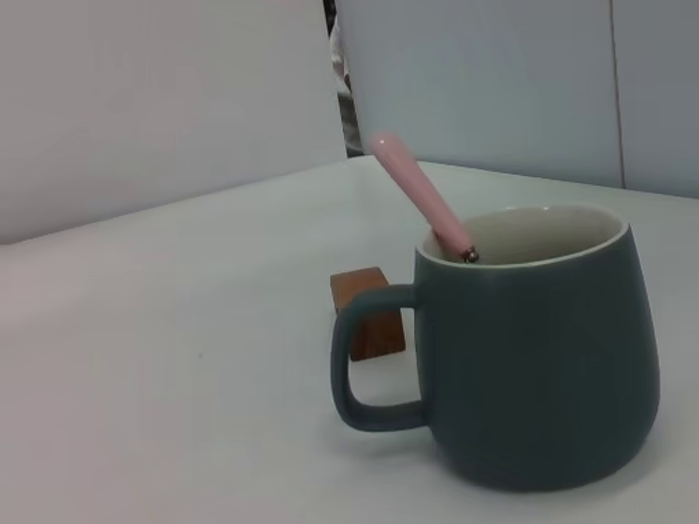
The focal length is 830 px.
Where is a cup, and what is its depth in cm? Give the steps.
Location: (537, 351)
Opposite edges: (332, 348), (655, 348)
Apparent size = 655 − 332 = 323 px
Physical size ≈ 11.8 cm
Distance = focal length × physical size ÷ apparent size = 830 × 11.8 ÷ 323 = 30.3 cm
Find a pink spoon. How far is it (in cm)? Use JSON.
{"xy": [445, 228], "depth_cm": 31.6}
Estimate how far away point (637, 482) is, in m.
0.299
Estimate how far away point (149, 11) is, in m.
0.823
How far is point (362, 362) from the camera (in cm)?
42.8
